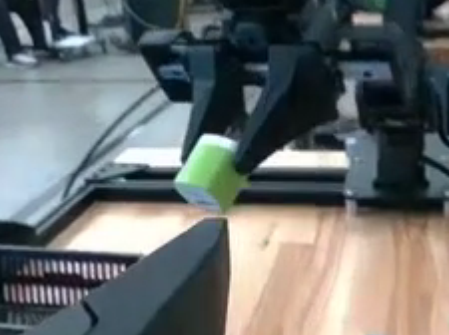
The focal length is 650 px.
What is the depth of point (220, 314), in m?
0.09
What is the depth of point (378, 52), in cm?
37.6
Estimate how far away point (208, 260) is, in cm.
8.9
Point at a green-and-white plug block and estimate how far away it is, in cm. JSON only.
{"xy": [206, 182], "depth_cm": 35.6}
